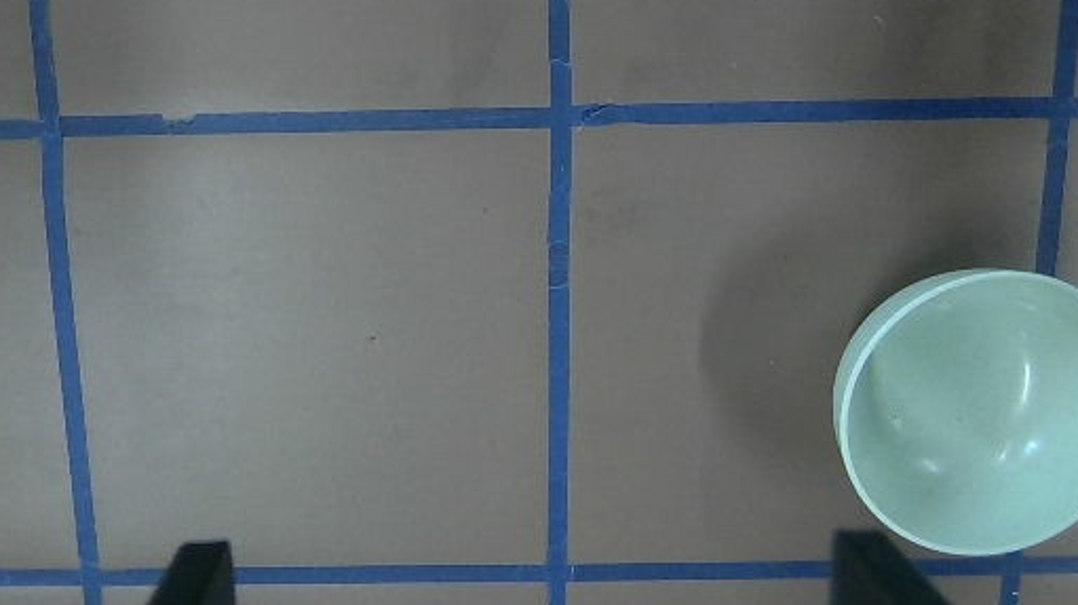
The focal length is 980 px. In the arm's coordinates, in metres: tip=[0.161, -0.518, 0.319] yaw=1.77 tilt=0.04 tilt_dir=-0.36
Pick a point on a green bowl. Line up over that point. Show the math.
Green bowl: at (982, 378)
Spot straight below the gripper: (495, 238)
Error right in the picture ~ 0.241 m
Error up in the picture ~ -0.073 m
Picture right, in the arm's axes = (cos(yaw), sin(yaw)) = (cos(1.77), sin(1.77)) = (-0.198, 0.980)
Picture up, in the arm's axes = (-sin(yaw), cos(yaw)) = (-0.980, -0.198)
Move = error right * picture right + error up * picture up = 0.241 * (-0.198, 0.980) + (-0.073) * (-0.980, -0.198) = (0.024, 0.251) m
Target = tip + move = (0.161, -0.518) + (0.024, 0.251) = (0.185, -0.267) m
Distance to move = sqrt(0.024**2 + 0.251**2) = 0.252 m
Lined up to begin with (within 0.02 m)? 0.252 >= 0.02, so no
